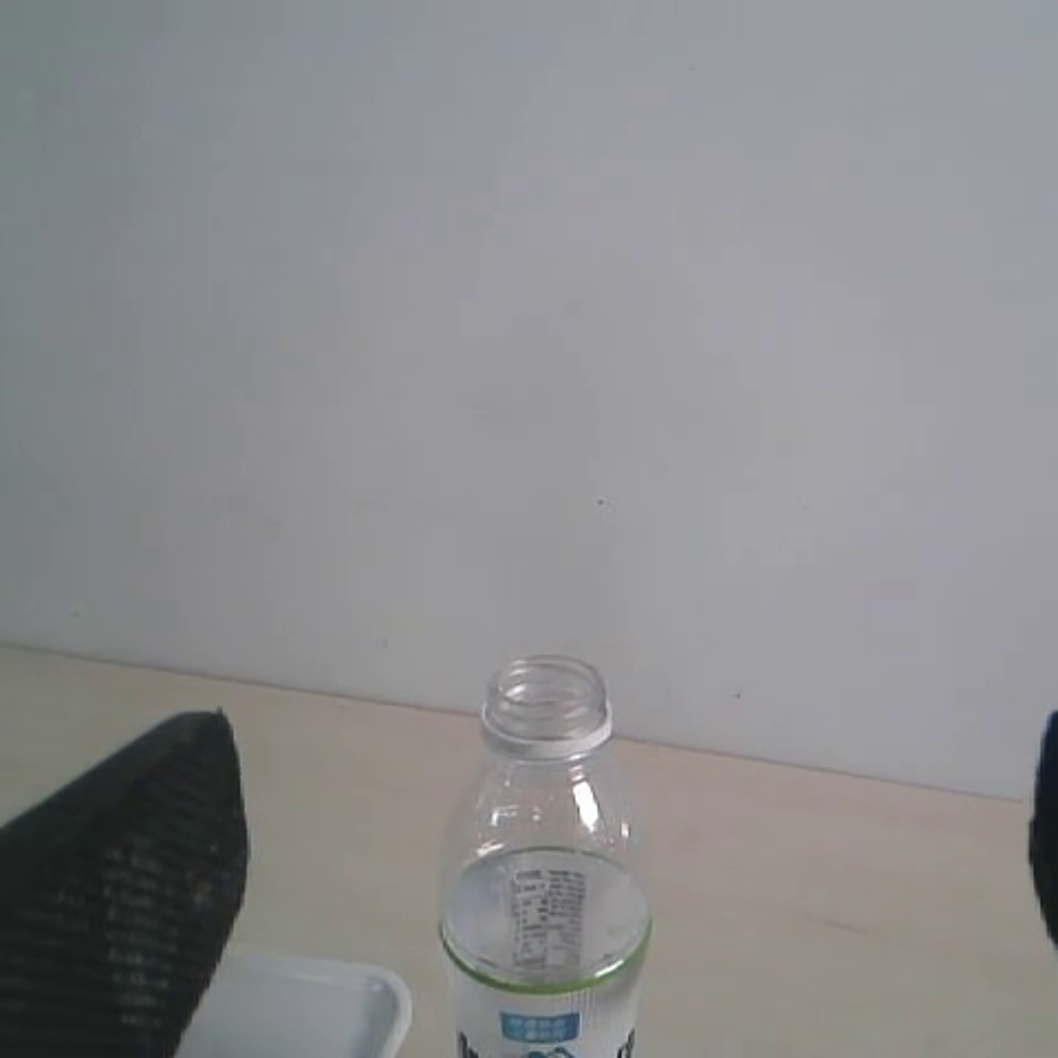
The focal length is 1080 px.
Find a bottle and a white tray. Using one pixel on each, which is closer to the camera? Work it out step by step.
Bottle: pixel (543, 915), depth ≈ 33.6 cm
White tray: pixel (270, 1003), depth ≈ 49.4 cm
Comparison: 33.6 < 49.4
Answer: bottle
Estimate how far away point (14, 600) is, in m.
0.778
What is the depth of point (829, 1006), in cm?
50.5
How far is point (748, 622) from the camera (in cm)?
66.6
